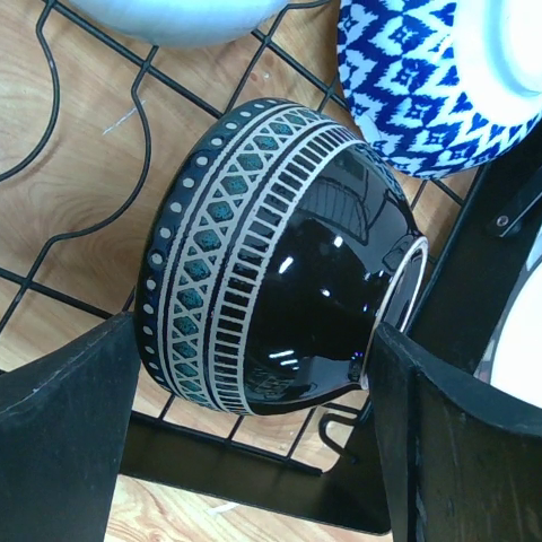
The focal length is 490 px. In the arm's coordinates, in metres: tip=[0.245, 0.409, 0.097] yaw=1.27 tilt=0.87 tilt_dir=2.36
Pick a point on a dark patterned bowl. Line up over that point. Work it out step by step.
Dark patterned bowl: at (285, 254)
Where the gripper would land: (252, 326)
Offset right in the picture ≈ -0.002 m
Offset up in the picture ≈ 0.024 m
Picture right, in the arm's axes = (cos(yaw), sin(yaw)) = (cos(1.27), sin(1.27)) = (0.296, 0.955)
Picture up, in the arm's axes = (-sin(yaw), cos(yaw)) = (-0.955, 0.296)
Move = offset right × picture right + offset up × picture up = -0.002 × (0.296, 0.955) + 0.024 × (-0.955, 0.296) = (-0.024, 0.005) m
Goal = tip + move = (0.245, 0.409) + (-0.024, 0.005) = (0.221, 0.414) m
Length of the move = √((-0.024)² + 0.005²) = 0.025 m
Lined up to begin with (within 0.02 m)? 0.025 ≥ 0.02, so no
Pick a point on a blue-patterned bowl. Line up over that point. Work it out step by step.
Blue-patterned bowl: at (454, 67)
Where the gripper would land: (252, 326)
Offset right in the picture ≈ 0.091 m
Offset up in the picture ≈ 0.088 m
Picture right, in the arm's axes = (cos(yaw), sin(yaw)) = (cos(1.27), sin(1.27)) = (0.296, 0.955)
Picture up, in the arm's axes = (-sin(yaw), cos(yaw)) = (-0.955, 0.296)
Move = offset right × picture right + offset up × picture up = 0.091 × (0.296, 0.955) + 0.088 × (-0.955, 0.296) = (-0.057, 0.113) m
Goal = tip + move = (0.245, 0.409) + (-0.057, 0.113) = (0.188, 0.522) m
Length of the move = √((-0.057)² + 0.113²) = 0.127 m
Lined up to begin with (within 0.02 m)? 0.127 ≥ 0.02, so no
